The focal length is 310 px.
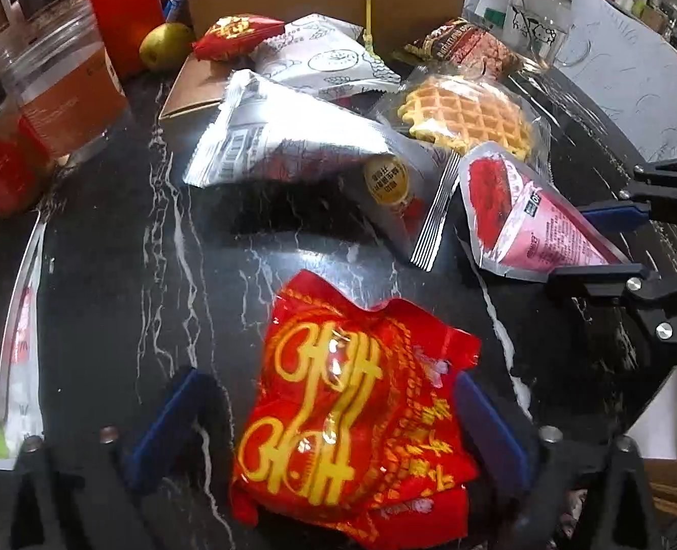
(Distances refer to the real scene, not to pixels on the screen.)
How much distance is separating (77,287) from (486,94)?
0.268 metres

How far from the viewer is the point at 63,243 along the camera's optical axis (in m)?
0.136

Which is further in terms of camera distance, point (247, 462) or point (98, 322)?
point (98, 322)

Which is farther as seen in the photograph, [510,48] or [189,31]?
[510,48]

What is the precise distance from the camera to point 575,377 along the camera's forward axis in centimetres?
11.4

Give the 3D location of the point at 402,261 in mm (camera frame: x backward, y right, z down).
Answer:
(-138, 28, -6)

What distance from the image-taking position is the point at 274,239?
5.53 inches

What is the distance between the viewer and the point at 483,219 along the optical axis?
0.121m

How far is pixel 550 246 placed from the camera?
0.371ft

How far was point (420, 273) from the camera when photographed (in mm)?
136

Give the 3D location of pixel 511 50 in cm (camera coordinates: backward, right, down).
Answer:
(-17.8, 14.5, -18.5)

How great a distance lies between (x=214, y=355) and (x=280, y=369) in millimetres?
46

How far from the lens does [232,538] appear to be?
82 millimetres

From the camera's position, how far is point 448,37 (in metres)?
0.178

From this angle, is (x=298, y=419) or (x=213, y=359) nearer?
(x=298, y=419)

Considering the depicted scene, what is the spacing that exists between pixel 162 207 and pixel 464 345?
0.523 feet

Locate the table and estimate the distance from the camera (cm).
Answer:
(99, 265), 13.0 cm

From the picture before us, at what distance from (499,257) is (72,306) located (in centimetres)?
20.8
